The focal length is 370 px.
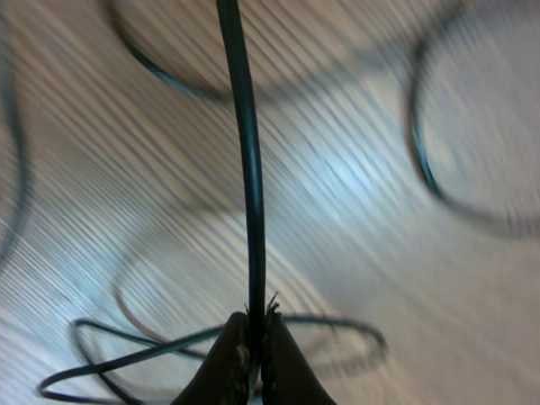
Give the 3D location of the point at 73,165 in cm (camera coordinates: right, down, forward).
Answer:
(-11.9, -2.2, 21.9)

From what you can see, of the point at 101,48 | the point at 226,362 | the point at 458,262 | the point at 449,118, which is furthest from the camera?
the point at 458,262

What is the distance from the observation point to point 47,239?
229 millimetres

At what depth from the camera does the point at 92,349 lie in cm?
25.0

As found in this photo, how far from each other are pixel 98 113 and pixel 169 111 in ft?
0.136

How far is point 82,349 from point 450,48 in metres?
0.307

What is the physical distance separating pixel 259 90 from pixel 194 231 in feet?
0.315

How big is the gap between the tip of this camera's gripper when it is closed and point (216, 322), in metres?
0.166

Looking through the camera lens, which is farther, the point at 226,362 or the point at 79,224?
the point at 79,224

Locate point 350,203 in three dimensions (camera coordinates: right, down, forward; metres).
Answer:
(0.051, 0.000, 0.235)

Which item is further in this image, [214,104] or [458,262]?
[458,262]

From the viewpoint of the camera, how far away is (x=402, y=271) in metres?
0.250

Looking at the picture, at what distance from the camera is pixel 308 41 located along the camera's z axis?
210 mm

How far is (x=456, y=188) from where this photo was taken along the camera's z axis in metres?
0.237

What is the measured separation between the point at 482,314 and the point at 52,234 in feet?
0.977

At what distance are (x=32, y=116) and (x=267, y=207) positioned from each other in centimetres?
15.0

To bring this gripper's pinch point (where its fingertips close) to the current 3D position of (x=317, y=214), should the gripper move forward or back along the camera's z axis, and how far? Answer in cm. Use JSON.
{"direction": "forward", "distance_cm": 14.1}

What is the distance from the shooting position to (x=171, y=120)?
21.6 centimetres

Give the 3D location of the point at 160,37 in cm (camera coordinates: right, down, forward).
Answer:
(-6.2, -9.3, 20.4)

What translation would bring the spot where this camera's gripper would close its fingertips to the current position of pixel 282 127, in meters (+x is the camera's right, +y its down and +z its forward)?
(0.011, -0.079, 0.126)

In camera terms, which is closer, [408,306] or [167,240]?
[167,240]

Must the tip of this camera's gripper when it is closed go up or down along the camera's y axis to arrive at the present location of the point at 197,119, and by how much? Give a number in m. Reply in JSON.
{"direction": "up", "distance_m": 0.083}

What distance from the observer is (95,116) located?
212 mm

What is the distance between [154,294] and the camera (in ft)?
0.795

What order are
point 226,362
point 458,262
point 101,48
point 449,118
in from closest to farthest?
1. point 226,362
2. point 101,48
3. point 449,118
4. point 458,262

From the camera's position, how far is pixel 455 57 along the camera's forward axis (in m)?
0.217

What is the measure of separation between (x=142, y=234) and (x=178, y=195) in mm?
35
